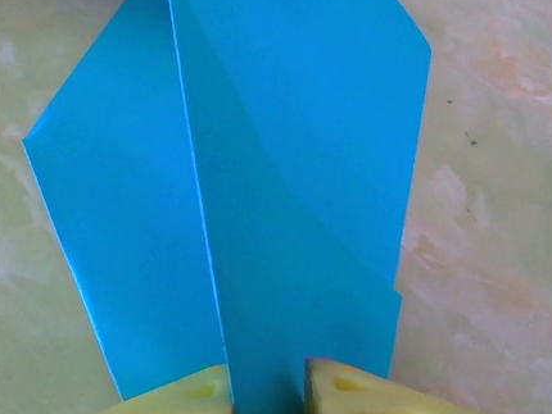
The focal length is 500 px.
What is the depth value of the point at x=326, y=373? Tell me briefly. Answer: Along the camera's viewing axis, the point at x=326, y=373 is 8.5 cm out.
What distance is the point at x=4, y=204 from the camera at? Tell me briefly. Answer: The depth of the point at x=4, y=204 is 10.6 cm.
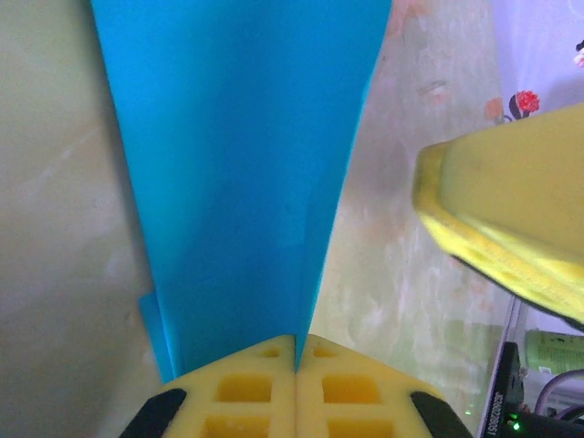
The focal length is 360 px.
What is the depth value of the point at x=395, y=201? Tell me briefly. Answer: Along the camera's viewing axis, the point at x=395, y=201 is 17.5 cm out.
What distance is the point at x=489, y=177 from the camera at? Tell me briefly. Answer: The depth of the point at x=489, y=177 is 6.9 cm.
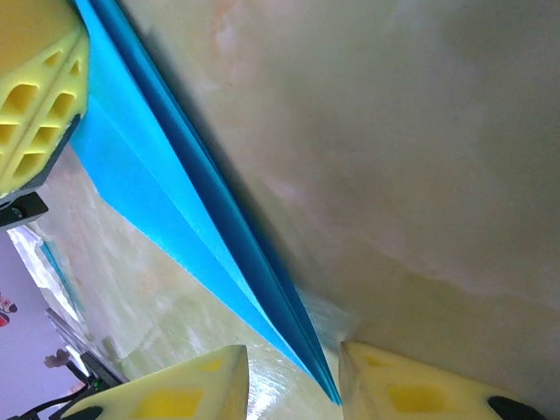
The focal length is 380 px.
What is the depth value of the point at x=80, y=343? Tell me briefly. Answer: Along the camera's viewing axis, the point at x=80, y=343 is 51.7 cm out.
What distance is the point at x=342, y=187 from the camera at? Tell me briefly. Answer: The depth of the point at x=342, y=187 is 7.1 cm.
